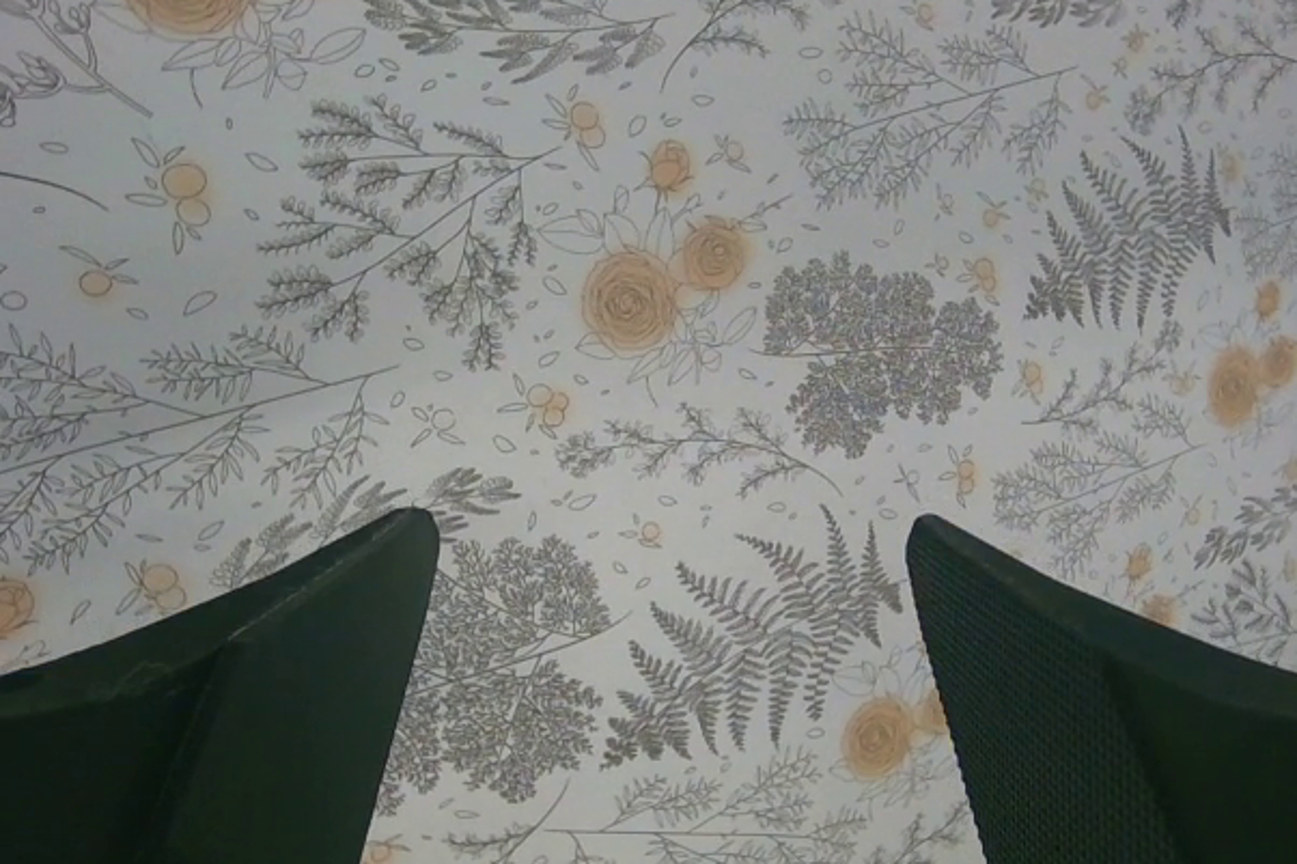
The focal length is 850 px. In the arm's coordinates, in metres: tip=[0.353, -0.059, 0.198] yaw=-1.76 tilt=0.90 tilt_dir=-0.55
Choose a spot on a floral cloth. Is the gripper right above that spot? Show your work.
Floral cloth: pixel (681, 246)
Going straight down, the gripper lands at: (472, 451)
Gap right in the image ≈ 0.083 m
Gap up in the image ≈ 0.080 m
Image right, in the arm's axes = (cos(yaw), sin(yaw)) = (cos(-1.76), sin(-1.76)) = (-0.188, -0.982)
Image up, in the arm's axes = (-sin(yaw), cos(yaw)) = (0.982, -0.188)
Move = gap right * image right + gap up * image up = 0.083 * (-0.188, -0.982) + 0.080 * (0.982, -0.188) = (0.063, -0.097) m
New position = tip + move = (0.353, -0.059) + (0.063, -0.097) = (0.416, -0.156) m
Length of the move = sqrt(0.063^2 + (-0.097)^2) = 0.116 m
Lined up (within 0.02 m)? 0.116 >= 0.02, so no
